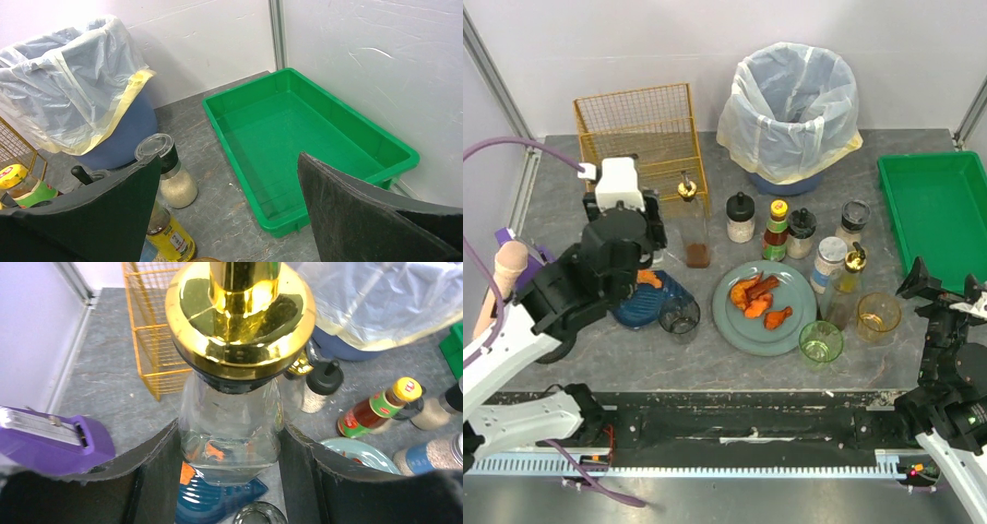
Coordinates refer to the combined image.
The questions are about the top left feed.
**What's the left-right separation from the fingertips to the green tray at pixel [306, 137]? Use centimetres. Round it. Spell it out.**
sixteen centimetres to the right

**Is the green tray at pixel [306, 137] still farther away than 10 centimetres along the line the tool tip is pointing?**
yes

